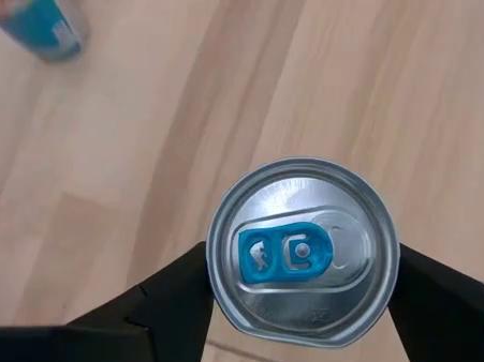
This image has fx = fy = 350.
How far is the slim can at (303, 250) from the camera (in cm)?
9.6
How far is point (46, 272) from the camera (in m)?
0.27
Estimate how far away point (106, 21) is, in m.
0.29
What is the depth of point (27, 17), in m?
0.24
